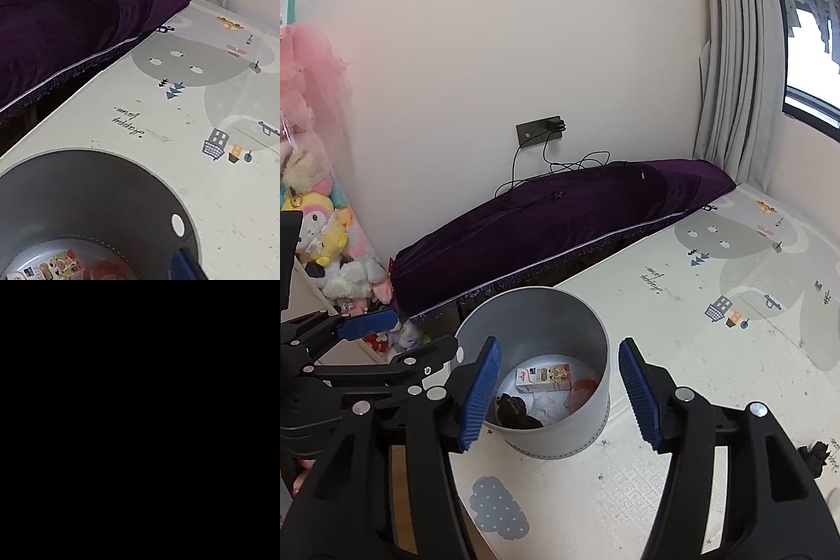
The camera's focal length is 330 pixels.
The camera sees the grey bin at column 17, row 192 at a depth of 338 mm.
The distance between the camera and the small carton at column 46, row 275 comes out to 464 mm.
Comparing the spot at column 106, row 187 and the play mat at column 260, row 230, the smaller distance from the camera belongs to the spot at column 106, row 187.
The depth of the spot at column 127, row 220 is 421 mm.
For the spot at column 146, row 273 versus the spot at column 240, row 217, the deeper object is the spot at column 240, row 217.
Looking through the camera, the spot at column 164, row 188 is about 335 mm away.
